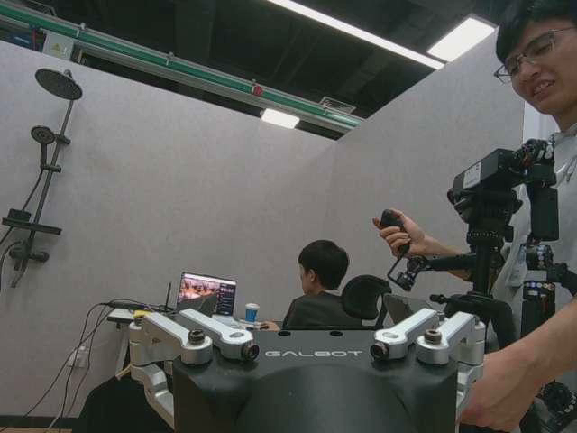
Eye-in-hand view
**Question:** how far away is point <415, 57> from point <403, 107>
Report lengths in meters.
**Answer:** 2.36 m

**Question:** Figure out whether point <412, 69> or point <105, 131> is nearer the camera.
**Answer:** Point <105, 131>

**Question:** what is distance of point <403, 107> to the camera
Report lengths in meters.
**Answer:** 1.96 m

